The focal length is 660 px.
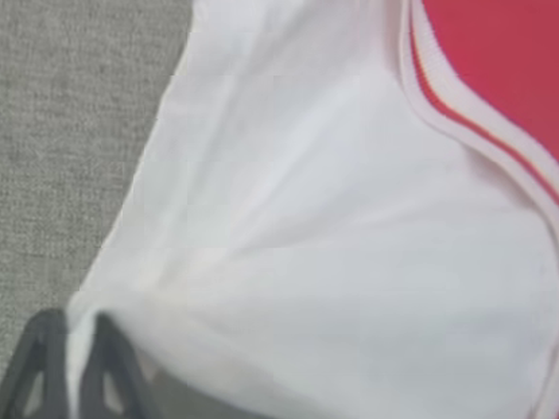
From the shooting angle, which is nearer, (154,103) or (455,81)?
(154,103)

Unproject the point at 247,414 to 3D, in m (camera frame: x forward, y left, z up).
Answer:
(0.138, 0.007, -0.043)

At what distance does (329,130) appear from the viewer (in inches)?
6.44

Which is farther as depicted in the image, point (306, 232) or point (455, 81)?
point (455, 81)

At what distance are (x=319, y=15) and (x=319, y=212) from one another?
5.0cm

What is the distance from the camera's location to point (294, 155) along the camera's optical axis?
0.157 m

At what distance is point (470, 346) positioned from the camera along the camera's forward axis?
15.2 cm

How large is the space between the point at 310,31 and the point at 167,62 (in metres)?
0.035

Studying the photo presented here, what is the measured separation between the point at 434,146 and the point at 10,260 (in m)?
0.103

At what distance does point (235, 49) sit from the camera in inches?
6.11

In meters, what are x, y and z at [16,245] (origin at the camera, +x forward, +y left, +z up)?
(0.136, 0.057, -0.007)

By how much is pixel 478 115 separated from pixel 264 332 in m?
0.083

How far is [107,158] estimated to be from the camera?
0.500ft

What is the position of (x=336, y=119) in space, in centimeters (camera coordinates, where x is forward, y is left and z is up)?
(16.6, -1.2, 2.1)

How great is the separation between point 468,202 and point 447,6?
0.071 metres

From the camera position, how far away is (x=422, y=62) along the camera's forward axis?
185 millimetres

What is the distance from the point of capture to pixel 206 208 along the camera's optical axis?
14.2cm

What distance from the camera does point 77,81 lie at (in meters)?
0.159

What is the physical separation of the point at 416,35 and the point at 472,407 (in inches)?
3.74

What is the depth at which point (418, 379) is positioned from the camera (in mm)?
147
